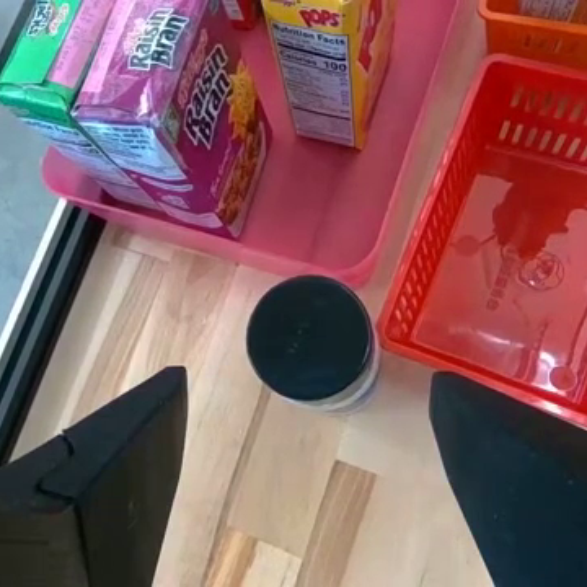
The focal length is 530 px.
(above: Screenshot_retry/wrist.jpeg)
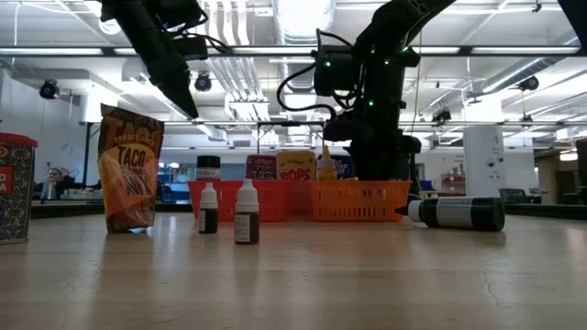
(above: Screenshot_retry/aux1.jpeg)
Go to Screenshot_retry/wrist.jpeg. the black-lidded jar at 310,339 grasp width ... 4.6 cm
